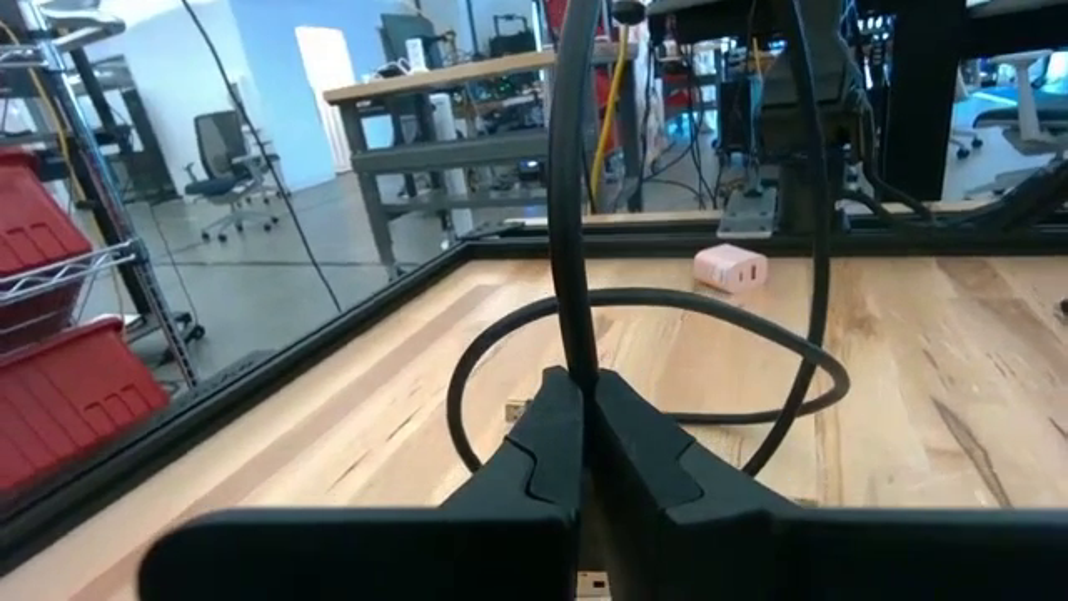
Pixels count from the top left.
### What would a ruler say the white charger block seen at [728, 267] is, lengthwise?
57 millimetres

